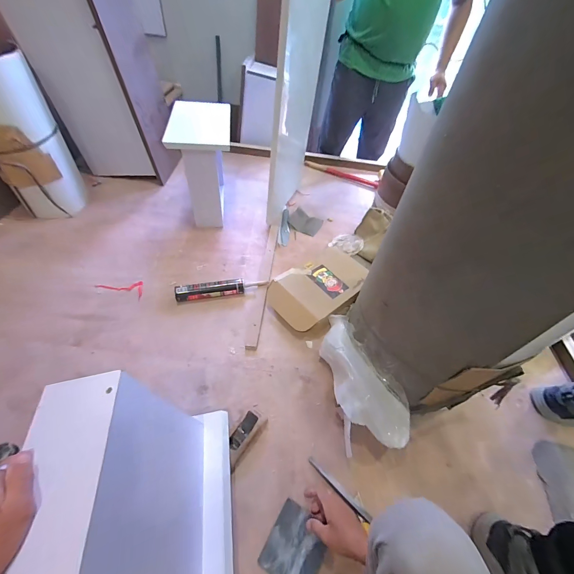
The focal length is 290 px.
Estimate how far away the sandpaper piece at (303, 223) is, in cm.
120.7
